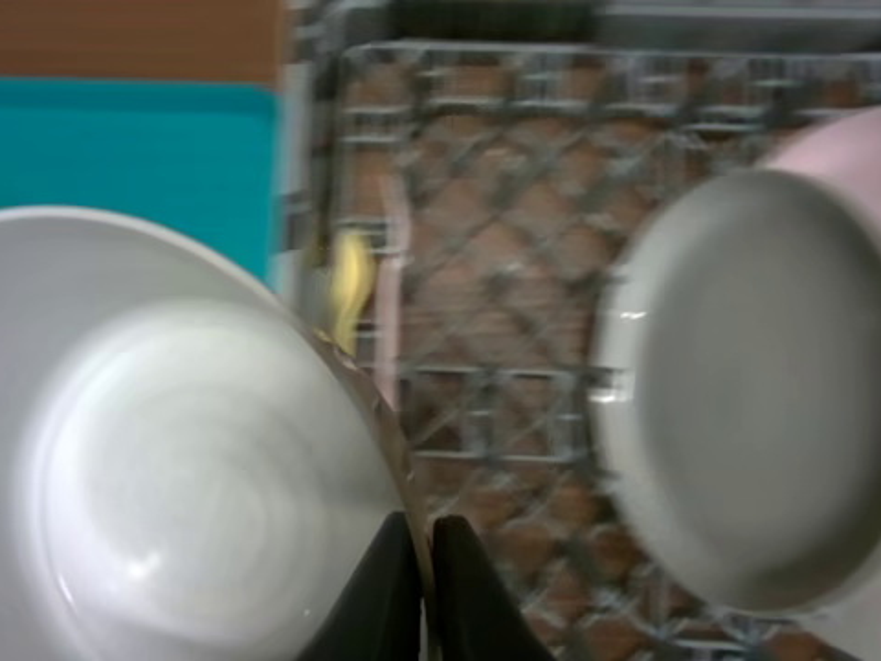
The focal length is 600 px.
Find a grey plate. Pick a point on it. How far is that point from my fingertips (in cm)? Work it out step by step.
Where the fingertips would meet: pixel (423, 546), depth ≈ 9.5 cm
Grey plate: pixel (757, 410), depth ≈ 25.9 cm
Ahead = object depth - fingertip depth = 25.9 - 9.5 = 16.4 cm
Right of the fingertips ≈ 14.6 cm
Down from the fingertips ≈ 0.2 cm
Distance = √(ahead² + right² + down²) = √(16.4² + 14.6² + 0.2²) = 22.0 cm
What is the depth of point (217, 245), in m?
0.392
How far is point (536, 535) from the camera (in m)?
0.365
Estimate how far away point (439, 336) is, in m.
0.371
